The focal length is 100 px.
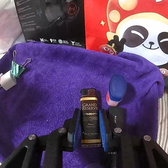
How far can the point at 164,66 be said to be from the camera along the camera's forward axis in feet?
0.43

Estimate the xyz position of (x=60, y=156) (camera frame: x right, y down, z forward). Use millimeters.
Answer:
(-17, 50, 53)

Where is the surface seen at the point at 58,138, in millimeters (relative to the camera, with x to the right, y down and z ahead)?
(-21, 43, 67)

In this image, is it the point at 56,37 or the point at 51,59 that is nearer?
the point at 51,59

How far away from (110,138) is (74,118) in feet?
0.14

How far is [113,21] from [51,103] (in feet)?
0.51

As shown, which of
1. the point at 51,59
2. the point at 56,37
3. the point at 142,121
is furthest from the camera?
the point at 56,37

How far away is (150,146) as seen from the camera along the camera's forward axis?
1.95 inches

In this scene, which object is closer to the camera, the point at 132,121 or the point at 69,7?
the point at 132,121

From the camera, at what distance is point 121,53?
0.15 metres

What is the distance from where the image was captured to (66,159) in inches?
3.62

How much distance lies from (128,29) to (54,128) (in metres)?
0.17

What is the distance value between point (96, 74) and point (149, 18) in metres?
0.12

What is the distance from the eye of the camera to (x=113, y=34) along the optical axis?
136mm

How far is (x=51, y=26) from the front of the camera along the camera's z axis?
0.19 metres

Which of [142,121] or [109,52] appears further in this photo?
[109,52]

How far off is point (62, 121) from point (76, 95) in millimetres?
44

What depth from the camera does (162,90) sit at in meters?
0.12

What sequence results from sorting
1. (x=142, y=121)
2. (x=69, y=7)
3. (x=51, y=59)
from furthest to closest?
(x=51, y=59) > (x=69, y=7) > (x=142, y=121)

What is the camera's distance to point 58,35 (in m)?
0.20

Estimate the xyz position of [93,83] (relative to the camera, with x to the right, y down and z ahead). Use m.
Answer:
(0.014, 0.000, 0.153)

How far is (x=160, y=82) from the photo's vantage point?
0.11 m

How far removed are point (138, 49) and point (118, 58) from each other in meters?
0.04
